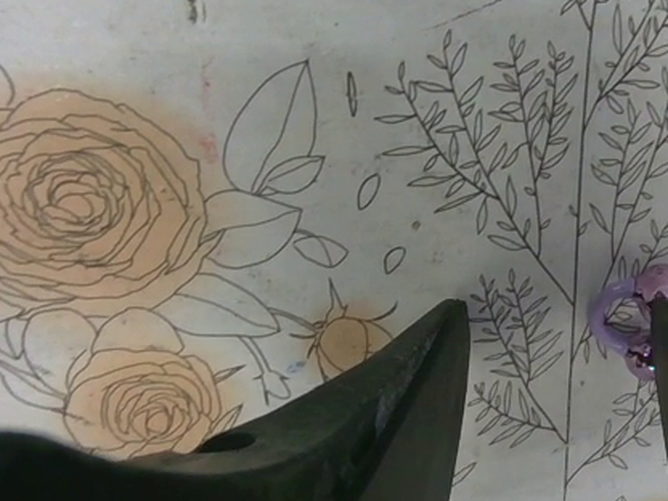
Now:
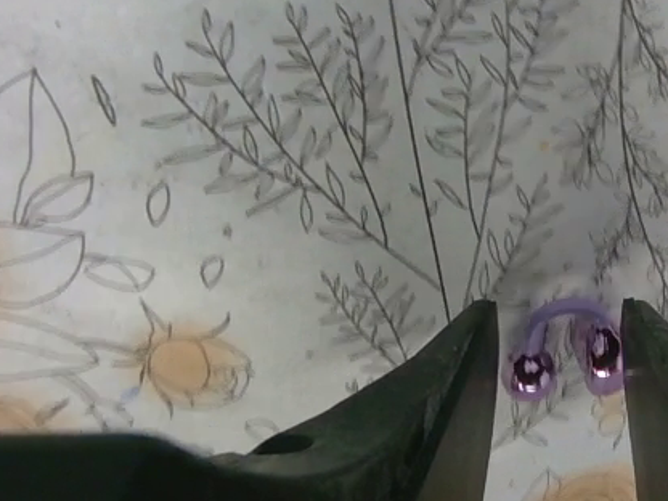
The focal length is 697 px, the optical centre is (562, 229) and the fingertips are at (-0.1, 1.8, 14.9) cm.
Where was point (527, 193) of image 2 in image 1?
[659, 226]
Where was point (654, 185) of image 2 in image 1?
out of view
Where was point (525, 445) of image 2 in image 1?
[608, 467]
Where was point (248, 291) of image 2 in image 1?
[417, 282]
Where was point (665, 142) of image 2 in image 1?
out of view
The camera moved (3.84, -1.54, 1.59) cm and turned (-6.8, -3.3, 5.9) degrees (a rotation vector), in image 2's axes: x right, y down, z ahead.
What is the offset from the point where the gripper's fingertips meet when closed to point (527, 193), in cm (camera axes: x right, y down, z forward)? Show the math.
In image 1: (659, 226)
Lens distortion: small
With the camera's turn undone = (659, 226) rotated by (6.8, 3.3, -5.9) degrees = (696, 130)
Parallax in x = 696 - 527 = 169 px
Pixels from centre = 696 - 562 = 134 px
Depth = (focal length * move right - pixels from centre * move ahead) / parallax = (697 * 3.84 - 134 * 1.59) / 169 = (2676.48 - 213.06) / 169 = 2463.42 / 169 = 14.6 cm
Right of the camera = (x - centre x) * depth / focal length = (527 - 562) * 14.6 / 697 = -0.7 cm
Down from the camera = (y - centre y) * depth / focal length = (193 - 229) * 14.6 / 697 = -0.8 cm
From the fingertips = (right, down, depth) - fingertips = (-0.7, -0.8, 14.6) - (-0.1, 1.8, 14.9) = (-0.6, -2.6, -0.3) cm
Between the fingers? no
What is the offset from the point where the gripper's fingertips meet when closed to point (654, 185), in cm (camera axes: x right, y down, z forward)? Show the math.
In image 1: out of view, so can't triangulate
Depth by eye ~ 15.8 cm
Right of the camera = (x - centre x) * depth / focal length = (654 - 562) * 15.8 / 697 = 2.1 cm
Down from the camera = (y - centre y) * depth / focal length = (185 - 229) * 15.8 / 697 = -1.0 cm
From the fingertips = (right, down, depth) - fingertips = (2.1, -1.0, 15.8) - (-0.1, 1.8, 14.9) = (2.2, -2.8, 0.9) cm
Between the fingers? no
